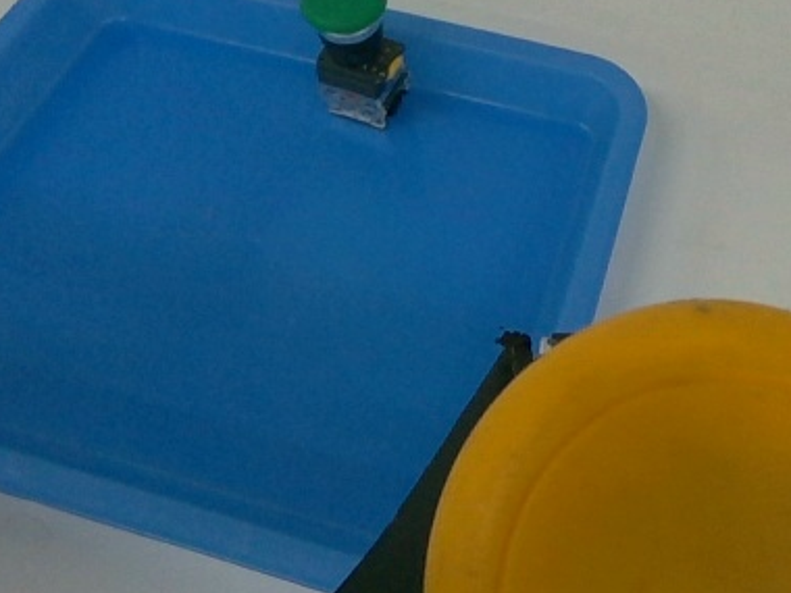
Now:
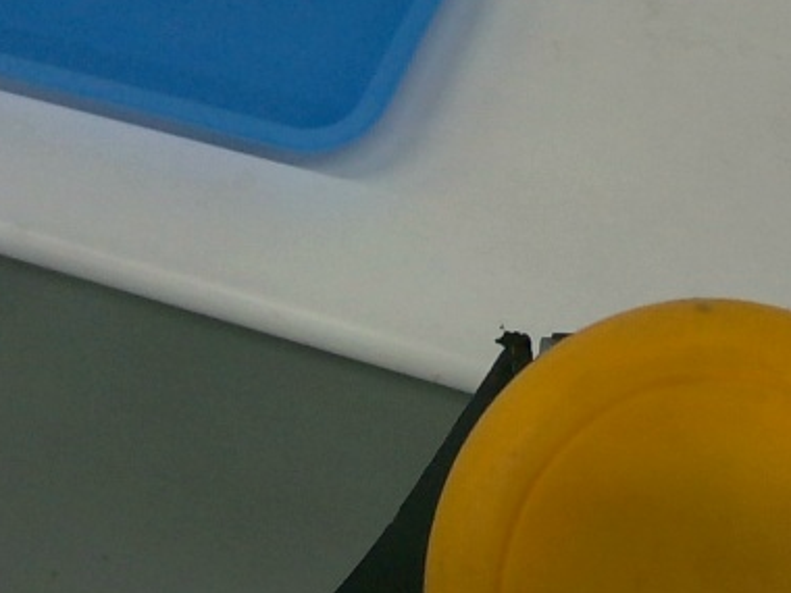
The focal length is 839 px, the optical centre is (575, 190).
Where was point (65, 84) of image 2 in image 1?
[94, 504]
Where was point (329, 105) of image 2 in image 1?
hidden
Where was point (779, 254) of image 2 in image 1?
out of view
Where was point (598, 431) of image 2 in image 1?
moved
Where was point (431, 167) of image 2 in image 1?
hidden
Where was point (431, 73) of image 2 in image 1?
hidden
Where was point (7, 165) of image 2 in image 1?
out of view
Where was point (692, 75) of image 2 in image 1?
out of view
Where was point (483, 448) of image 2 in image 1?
on the gripper
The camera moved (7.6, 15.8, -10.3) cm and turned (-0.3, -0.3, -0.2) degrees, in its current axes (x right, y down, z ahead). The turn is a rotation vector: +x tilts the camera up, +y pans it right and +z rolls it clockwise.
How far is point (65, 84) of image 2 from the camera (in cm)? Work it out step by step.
In image 1: (94, 504)
Lens distortion: small
Corrected for the turn = (94, 504) rotated by (0.3, 0.3, 0.2) degrees = (100, 496)
Shift in y = 496 - 84 = 412 px
Pixels from centre = 496 - 190 = 306 px
Depth = (focal length * move down - pixels from centre * move ahead) / shift = (839 * 15.8 - 306 * (-10.3)) / 412 = (13256.2 - (-3151.8)) / 412 = 16408 / 412 = 39.8 cm
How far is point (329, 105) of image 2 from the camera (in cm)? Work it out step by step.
In image 1: hidden, so can't triangulate
Depth ≈ 42.9 cm
